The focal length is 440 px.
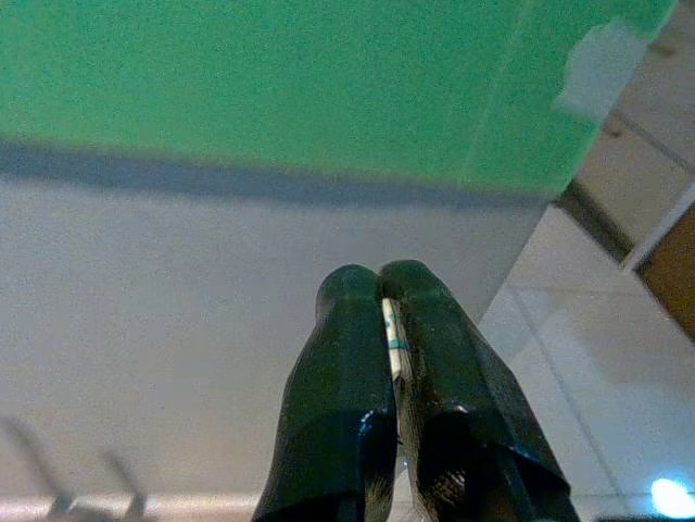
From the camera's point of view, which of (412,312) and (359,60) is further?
(359,60)

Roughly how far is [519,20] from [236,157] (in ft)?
0.47

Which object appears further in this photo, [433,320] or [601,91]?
[601,91]

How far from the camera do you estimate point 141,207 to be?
243 millimetres

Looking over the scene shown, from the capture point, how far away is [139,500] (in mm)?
543

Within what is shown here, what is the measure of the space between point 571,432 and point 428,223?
76.4 centimetres

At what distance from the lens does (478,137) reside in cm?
22.5

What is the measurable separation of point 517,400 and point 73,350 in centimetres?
35.5

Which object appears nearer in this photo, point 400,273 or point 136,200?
point 400,273

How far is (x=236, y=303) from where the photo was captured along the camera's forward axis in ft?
1.00

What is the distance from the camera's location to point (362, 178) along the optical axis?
0.786ft

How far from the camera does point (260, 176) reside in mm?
234

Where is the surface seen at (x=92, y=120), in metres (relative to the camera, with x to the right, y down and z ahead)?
(-0.119, -0.064, 0.204)

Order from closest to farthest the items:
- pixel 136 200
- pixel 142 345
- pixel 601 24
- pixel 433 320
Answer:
pixel 433 320
pixel 601 24
pixel 136 200
pixel 142 345

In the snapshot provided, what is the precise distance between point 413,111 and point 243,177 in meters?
0.09

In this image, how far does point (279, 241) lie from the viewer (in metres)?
0.27

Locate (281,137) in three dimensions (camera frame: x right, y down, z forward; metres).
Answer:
(-0.033, -0.059, 0.217)

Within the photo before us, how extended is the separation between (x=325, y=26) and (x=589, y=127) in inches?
5.66

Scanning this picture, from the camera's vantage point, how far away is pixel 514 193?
10.02 inches

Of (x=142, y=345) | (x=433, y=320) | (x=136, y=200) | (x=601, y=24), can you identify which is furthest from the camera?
(x=142, y=345)

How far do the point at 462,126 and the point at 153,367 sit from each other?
292 mm

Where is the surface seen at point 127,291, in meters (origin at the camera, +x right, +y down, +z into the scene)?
(-0.145, 0.023, 0.289)

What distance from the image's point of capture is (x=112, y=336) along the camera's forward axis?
32.0 cm
